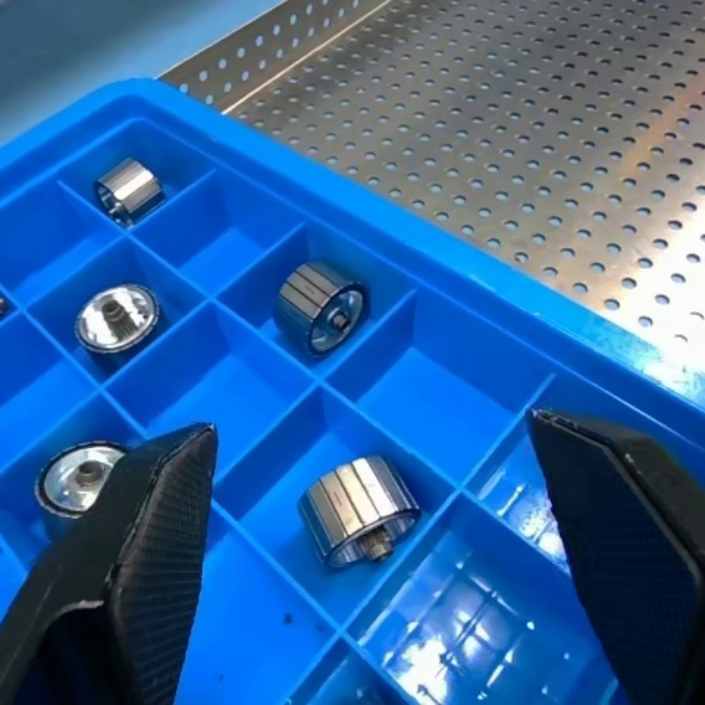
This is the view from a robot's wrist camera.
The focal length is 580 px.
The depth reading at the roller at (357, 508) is 172 mm.
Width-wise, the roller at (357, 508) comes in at 32 mm.
